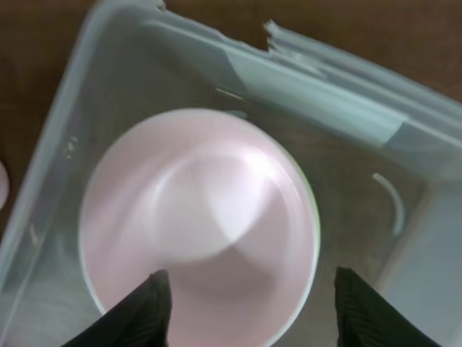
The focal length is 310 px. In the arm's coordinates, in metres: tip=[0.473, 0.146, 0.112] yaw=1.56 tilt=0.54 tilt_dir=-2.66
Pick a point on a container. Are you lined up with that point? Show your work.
Container: pixel (431, 179)
Spot straight below the gripper: (283, 243)
Error right in the picture ~ 0.082 m
Error up in the picture ~ 0.035 m
Picture right, in the arm's axes = (cos(yaw), sin(yaw)) = (cos(1.56), sin(1.56)) = (0.011, 1.000)
Picture up, in the arm's axes = (-sin(yaw), cos(yaw)) = (-1.000, 0.011)
Move = error right * picture right + error up * picture up = 0.082 * (0.011, 1.000) + 0.035 * (-1.000, 0.011) = (-0.034, 0.082) m
Goal = tip + move = (0.473, 0.146) + (-0.034, 0.082) = (0.439, 0.228) m
Length of the move = sqrt((-0.034)**2 + 0.082**2) = 0.089 m
Lined up (within 0.02 m)? 0.089 >= 0.02, so no
